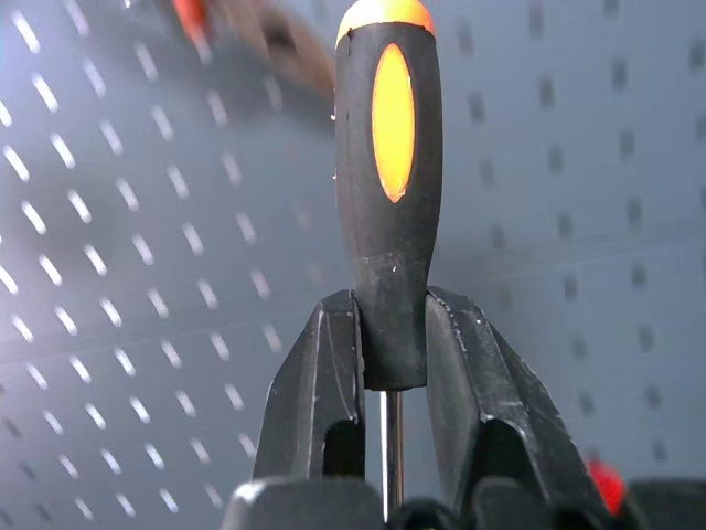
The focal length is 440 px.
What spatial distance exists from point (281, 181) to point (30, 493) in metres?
0.21

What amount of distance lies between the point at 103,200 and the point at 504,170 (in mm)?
170

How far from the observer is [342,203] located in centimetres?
9.7

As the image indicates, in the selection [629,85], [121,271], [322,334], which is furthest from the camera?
[121,271]

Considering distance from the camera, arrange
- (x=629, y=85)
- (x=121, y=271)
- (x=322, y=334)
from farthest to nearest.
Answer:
(x=121, y=271), (x=629, y=85), (x=322, y=334)

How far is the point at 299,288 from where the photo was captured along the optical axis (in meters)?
0.18

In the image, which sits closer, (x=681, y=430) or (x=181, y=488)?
(x=681, y=430)

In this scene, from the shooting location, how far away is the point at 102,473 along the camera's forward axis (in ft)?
0.70

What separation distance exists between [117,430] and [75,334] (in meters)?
0.05

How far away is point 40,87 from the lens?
18.3 cm

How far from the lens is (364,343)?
0.305 feet

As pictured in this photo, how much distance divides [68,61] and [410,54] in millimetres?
166

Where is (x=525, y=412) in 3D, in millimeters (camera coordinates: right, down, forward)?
(26, 22, 64)

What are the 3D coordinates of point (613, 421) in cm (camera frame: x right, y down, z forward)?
(10.9, 6.5, 18.0)

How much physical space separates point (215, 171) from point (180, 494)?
0.15 meters

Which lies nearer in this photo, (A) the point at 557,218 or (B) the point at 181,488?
(A) the point at 557,218

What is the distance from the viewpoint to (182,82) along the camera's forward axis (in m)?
0.17

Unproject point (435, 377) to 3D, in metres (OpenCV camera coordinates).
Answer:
(0.016, 0.022, 0.085)

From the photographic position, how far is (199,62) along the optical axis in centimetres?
17.2

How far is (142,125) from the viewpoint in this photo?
180 mm

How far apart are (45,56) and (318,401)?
7.89 inches

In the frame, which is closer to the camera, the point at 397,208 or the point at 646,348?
the point at 397,208

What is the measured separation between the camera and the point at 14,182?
0.19m
